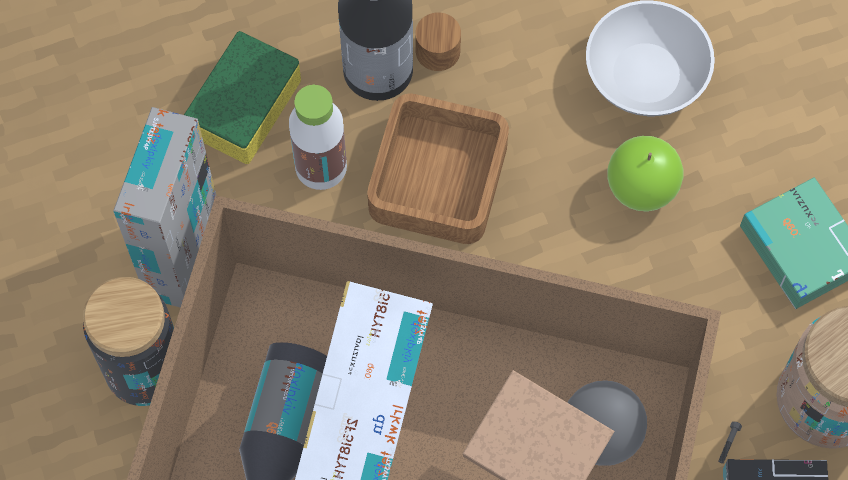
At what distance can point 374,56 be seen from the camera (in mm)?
1628

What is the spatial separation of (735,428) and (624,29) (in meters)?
0.36

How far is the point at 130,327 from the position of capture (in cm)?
148.4

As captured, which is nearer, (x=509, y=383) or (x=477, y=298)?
(x=509, y=383)

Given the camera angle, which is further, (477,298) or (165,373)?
(477,298)

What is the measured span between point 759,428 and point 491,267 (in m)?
0.27

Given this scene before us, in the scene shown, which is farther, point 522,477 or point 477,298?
point 477,298

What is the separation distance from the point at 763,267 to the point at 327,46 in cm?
42.1

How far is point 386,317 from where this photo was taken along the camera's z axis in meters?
1.49

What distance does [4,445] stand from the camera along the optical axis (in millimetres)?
1589

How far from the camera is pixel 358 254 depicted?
1559mm

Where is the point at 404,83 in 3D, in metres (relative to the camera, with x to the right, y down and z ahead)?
(-0.017, -0.134, 1.698)

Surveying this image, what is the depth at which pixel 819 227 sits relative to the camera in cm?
163.1

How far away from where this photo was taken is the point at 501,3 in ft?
5.71

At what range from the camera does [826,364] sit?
1.49 m

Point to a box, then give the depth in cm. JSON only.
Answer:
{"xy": [166, 202], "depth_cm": 146.6}

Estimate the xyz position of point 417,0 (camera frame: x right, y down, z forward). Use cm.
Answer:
(-0.6, -21.1, 174.2)

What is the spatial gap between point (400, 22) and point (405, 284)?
21.2cm

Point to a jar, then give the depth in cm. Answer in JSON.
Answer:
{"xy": [128, 336], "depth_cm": 148.2}
